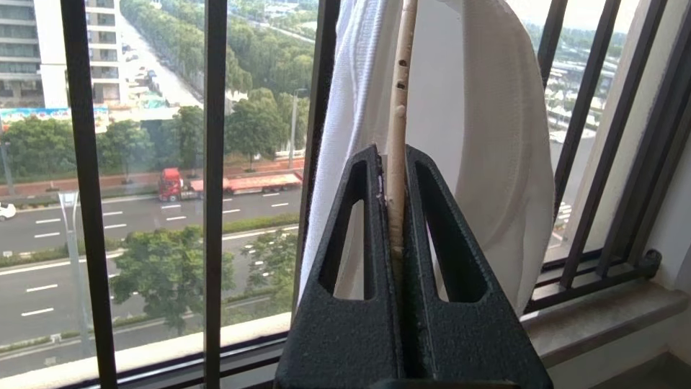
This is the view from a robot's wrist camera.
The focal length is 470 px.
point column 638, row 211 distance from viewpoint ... 108.3 cm.
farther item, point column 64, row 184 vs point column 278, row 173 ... Point column 278, row 173.
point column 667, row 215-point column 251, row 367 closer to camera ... Point column 251, row 367.
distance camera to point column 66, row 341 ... 57.6 cm.
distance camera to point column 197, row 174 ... 55.9 cm.
